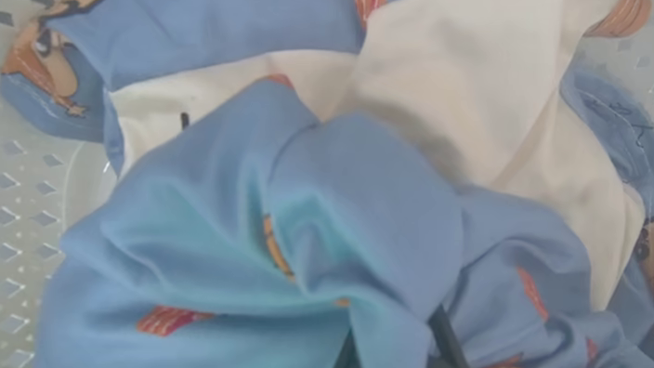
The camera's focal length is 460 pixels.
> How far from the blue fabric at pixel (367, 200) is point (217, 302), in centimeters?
About 3.8 centimeters.
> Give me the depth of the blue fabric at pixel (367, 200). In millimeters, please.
About 80 millimeters.
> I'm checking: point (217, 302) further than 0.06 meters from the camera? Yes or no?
Yes.
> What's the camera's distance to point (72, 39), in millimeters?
About 141 millimeters.
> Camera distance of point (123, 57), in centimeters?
About 13.9 centimeters.
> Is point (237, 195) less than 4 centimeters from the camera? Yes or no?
No.
